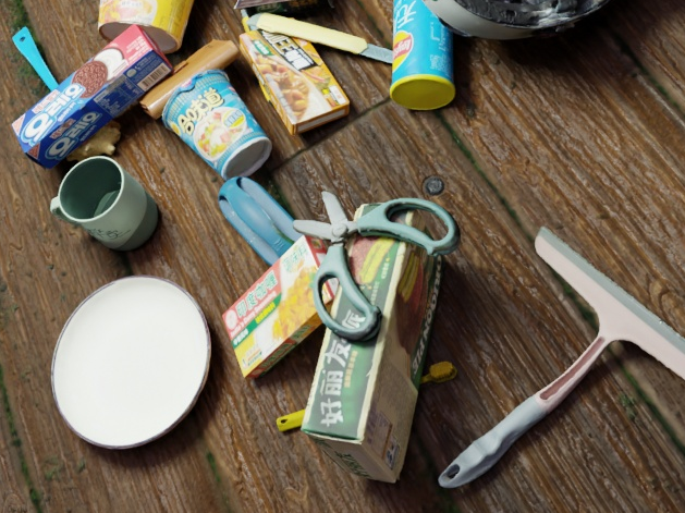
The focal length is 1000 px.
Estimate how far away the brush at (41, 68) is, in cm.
132.5
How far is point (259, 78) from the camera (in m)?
1.242
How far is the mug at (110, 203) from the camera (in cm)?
117.7
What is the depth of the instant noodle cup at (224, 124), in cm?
117.8
